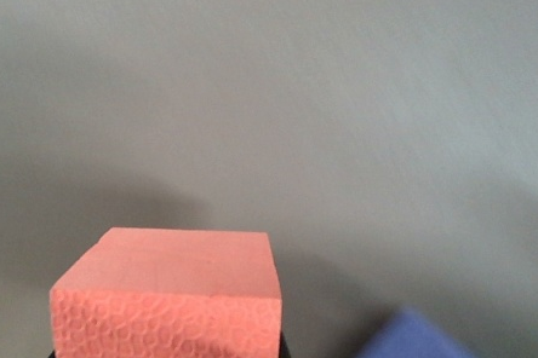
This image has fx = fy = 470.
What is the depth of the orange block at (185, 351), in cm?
11.9
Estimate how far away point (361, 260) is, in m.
0.236
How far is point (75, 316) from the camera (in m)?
0.116
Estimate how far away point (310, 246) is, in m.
0.235
